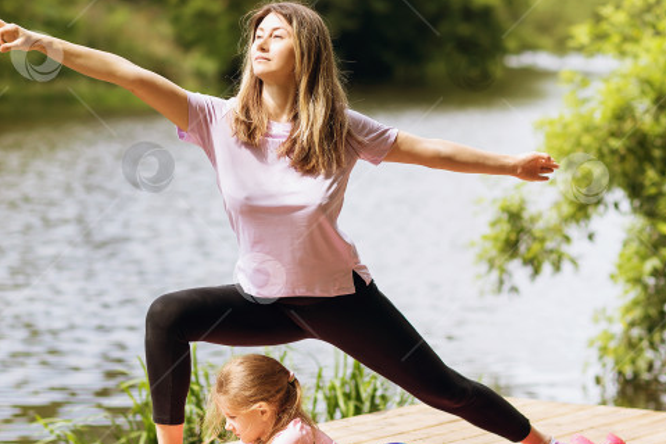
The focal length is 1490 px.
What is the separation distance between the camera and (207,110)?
14.6 feet

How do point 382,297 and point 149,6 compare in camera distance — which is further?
point 149,6

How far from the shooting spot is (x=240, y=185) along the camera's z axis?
4332 millimetres

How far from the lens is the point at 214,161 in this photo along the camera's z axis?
14.6 feet

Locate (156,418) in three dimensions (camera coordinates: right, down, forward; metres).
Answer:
(-0.53, 0.59, 4.45)

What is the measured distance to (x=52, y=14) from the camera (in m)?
39.1

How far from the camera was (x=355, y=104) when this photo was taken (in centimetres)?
3698

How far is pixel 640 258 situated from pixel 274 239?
614 cm

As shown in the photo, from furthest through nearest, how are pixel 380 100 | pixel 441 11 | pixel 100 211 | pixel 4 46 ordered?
1. pixel 441 11
2. pixel 380 100
3. pixel 100 211
4. pixel 4 46

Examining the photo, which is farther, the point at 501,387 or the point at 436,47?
the point at 436,47

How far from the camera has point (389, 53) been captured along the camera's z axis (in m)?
54.2

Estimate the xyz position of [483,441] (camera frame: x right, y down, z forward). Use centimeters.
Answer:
(56, 82, 554)

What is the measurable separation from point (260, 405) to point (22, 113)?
103 feet

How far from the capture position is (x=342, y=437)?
18.4 feet

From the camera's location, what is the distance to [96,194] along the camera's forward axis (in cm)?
2174

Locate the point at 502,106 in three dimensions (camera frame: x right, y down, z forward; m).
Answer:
(4.60, -3.14, 40.21)

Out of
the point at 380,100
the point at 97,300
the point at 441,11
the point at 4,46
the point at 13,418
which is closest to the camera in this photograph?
the point at 4,46

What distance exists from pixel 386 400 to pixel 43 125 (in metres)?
25.4

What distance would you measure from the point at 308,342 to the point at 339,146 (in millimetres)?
7296

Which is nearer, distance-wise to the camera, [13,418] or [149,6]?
[13,418]

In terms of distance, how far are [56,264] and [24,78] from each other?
78.4 ft

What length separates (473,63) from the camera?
62.5 meters

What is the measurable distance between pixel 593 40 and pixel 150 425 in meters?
4.79
